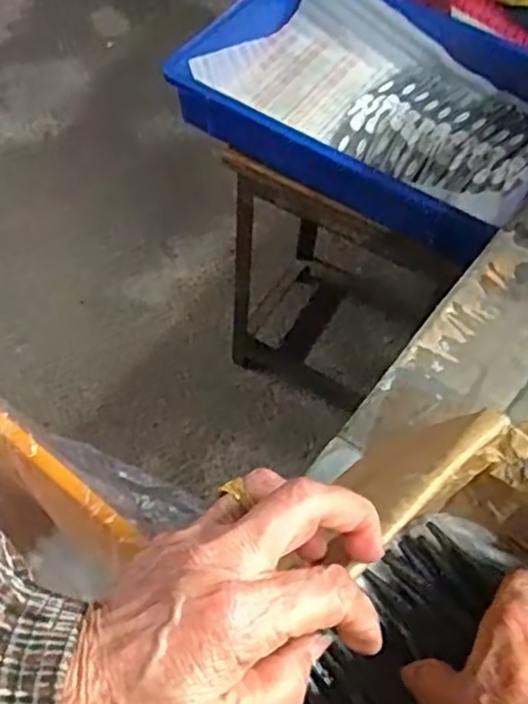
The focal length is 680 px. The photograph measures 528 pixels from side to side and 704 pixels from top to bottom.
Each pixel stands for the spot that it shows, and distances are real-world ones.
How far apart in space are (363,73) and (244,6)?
0.178 meters

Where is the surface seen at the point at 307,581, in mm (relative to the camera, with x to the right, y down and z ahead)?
(15, 79, 232)

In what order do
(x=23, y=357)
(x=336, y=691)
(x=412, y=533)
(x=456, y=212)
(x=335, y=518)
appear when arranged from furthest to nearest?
1. (x=23, y=357)
2. (x=456, y=212)
3. (x=412, y=533)
4. (x=336, y=691)
5. (x=335, y=518)

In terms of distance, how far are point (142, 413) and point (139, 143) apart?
0.667 m

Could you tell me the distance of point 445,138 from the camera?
0.838 metres

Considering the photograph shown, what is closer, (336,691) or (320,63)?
(336,691)

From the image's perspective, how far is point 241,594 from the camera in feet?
0.717

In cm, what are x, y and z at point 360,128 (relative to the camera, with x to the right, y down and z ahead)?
(11.6, -27.0, 84.5)

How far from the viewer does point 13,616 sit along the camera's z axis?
228mm

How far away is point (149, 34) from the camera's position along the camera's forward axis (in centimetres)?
168.1

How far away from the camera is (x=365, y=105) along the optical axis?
876 mm

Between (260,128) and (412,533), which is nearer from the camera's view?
(412,533)

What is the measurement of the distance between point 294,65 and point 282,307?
478 mm

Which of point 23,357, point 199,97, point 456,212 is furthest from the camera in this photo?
point 23,357

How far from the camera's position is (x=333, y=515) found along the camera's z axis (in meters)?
0.248

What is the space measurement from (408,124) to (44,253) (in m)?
0.833

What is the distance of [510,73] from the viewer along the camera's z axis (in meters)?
0.929

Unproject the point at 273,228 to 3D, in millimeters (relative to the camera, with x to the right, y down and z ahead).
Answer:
(18, -231, 1293)

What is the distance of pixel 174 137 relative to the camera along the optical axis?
1.523m

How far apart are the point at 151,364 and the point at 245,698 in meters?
1.048

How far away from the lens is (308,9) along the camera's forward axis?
95.3 cm

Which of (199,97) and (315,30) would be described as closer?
(199,97)

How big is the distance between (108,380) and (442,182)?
0.687 m
